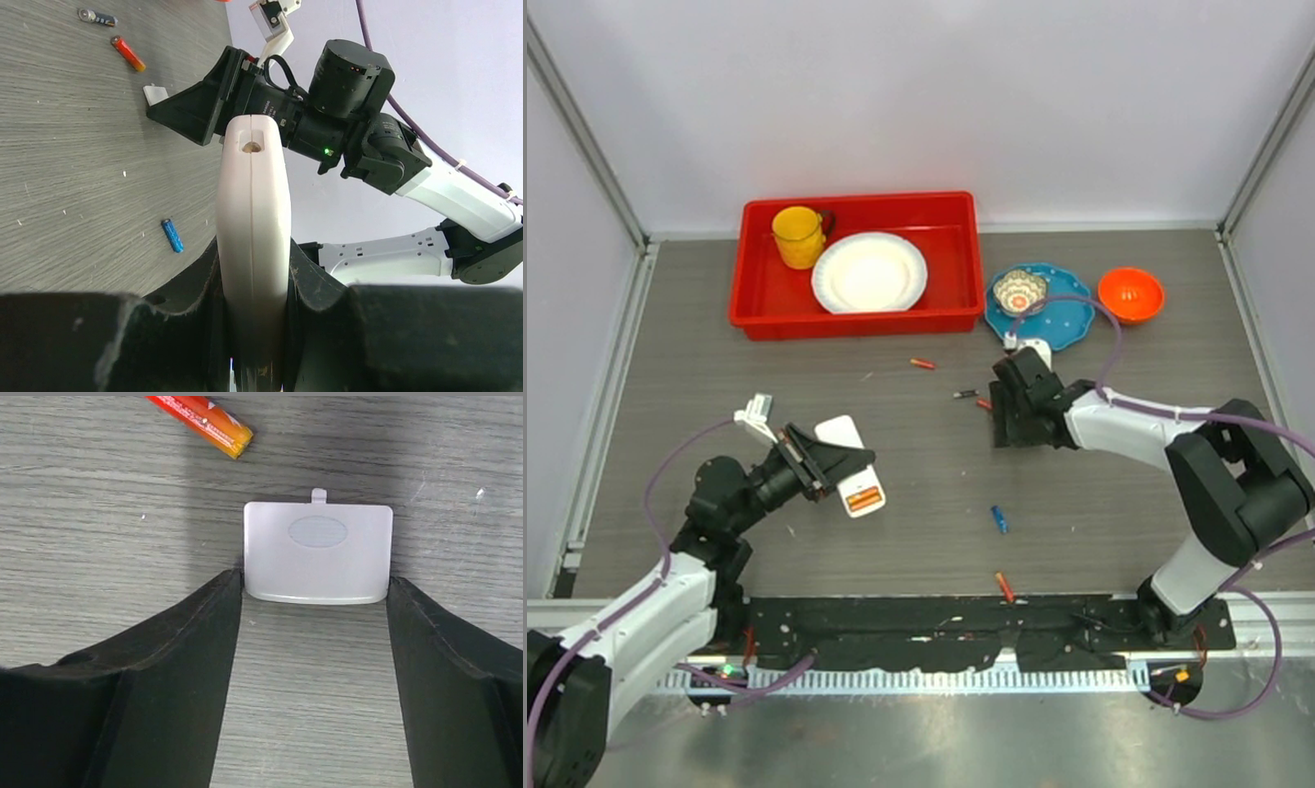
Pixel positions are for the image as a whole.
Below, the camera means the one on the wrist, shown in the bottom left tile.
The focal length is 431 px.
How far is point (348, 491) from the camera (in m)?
0.140
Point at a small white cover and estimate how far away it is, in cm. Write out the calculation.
Position in the image: (318, 552)
Edge pixels: (244, 546), (390, 546)
Apparent size = 390 - 244 = 146 px
True size ≈ 4.8 cm
Distance = focal length · true size / apparent size = 431 · 4.8 / 146 = 14.2 cm
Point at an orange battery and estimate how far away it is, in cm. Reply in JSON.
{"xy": [184, 403], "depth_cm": 12.4}
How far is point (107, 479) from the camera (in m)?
0.141
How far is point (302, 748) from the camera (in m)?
0.173
